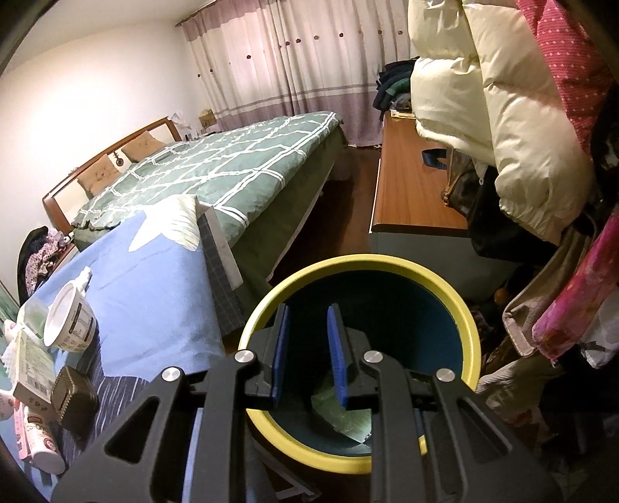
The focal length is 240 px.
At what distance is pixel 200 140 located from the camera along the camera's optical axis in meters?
2.297

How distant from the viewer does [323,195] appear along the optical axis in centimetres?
203.8

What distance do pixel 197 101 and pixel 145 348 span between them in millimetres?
3809

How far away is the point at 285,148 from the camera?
1138 mm

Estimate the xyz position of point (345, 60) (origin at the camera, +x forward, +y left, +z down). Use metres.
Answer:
(2.008, -0.433, -2.165)

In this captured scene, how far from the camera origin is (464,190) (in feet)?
1.515

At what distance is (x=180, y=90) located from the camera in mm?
2438

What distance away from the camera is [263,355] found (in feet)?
0.272

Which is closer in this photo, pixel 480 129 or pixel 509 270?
pixel 480 129

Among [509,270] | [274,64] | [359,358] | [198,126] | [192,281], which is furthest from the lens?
[198,126]

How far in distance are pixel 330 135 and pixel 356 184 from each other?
1.986 feet

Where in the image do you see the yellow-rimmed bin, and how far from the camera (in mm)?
(445, 294), 220 mm

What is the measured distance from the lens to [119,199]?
1.409m

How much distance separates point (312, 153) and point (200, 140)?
1817 millimetres

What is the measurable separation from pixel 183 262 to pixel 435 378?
0.289 meters

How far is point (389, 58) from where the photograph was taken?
75.38 inches

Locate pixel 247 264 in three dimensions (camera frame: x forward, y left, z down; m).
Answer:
(0.806, 0.207, 0.041)

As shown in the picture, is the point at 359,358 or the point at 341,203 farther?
the point at 341,203
